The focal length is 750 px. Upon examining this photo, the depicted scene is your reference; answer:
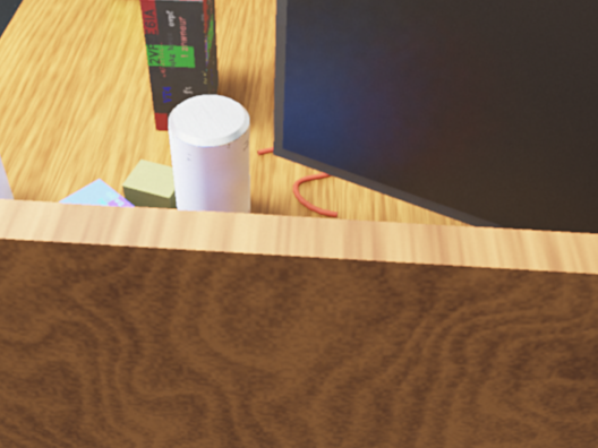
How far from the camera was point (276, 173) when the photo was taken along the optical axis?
74.7 centimetres

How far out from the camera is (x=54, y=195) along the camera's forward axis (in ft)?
2.340

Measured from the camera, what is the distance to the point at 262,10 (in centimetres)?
96.5

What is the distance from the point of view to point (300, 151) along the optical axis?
605 mm

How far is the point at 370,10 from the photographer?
0.493 metres

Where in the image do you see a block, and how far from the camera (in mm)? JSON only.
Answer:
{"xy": [151, 187], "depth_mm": 675}

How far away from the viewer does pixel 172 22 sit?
27.28 inches

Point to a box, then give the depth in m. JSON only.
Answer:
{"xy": [179, 31], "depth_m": 0.700}

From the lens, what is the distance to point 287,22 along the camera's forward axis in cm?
52.9

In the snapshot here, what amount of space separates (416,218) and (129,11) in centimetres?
48.6

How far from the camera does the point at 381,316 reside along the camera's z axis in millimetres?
294

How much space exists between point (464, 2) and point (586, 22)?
72 mm

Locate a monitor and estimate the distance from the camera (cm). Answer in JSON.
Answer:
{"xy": [552, 79], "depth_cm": 46.6}

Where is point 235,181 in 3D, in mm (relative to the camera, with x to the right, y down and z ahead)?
(-54, -36, 628)

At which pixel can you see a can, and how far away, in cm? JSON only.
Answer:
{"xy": [211, 155], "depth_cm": 59.7}

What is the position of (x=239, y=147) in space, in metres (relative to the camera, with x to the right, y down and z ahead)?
(-0.048, -0.062, 0.607)

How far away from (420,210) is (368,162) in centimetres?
15.5
